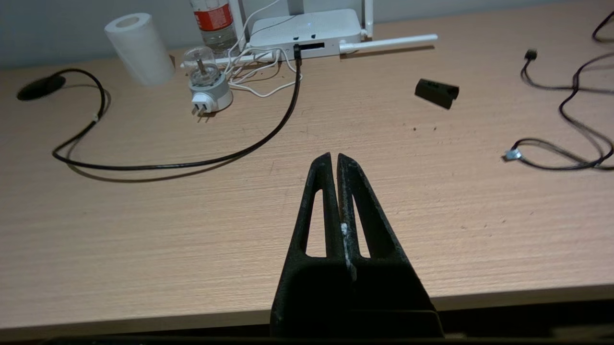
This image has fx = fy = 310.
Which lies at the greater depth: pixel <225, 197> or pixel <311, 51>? Pixel <311, 51> lies farther out.
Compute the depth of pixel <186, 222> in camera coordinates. 0.342 m.
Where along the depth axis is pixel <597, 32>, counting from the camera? It's about 0.523 m away.
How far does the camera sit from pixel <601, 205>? That's 0.307 m.
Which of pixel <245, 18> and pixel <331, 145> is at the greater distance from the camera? That's pixel <245, 18>.
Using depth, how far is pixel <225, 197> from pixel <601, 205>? Looks like 0.396 m.
